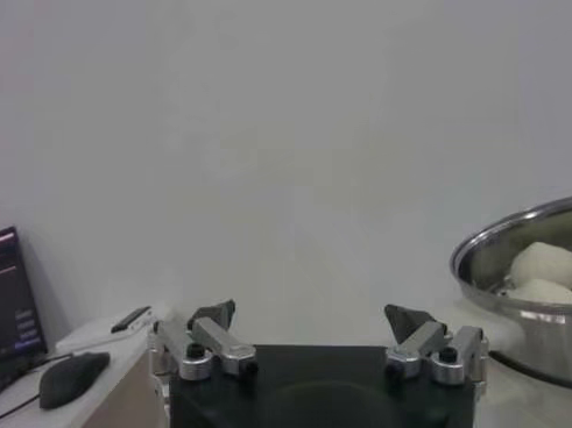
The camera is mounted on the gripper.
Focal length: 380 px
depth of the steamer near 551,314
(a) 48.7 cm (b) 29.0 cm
b
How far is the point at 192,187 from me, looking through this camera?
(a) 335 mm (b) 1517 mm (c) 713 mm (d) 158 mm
c
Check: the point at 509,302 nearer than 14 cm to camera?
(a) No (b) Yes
a
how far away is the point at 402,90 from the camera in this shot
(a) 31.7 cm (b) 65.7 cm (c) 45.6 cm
b
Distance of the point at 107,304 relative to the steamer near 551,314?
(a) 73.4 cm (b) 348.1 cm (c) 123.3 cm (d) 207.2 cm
a
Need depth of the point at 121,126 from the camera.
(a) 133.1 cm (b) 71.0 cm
b
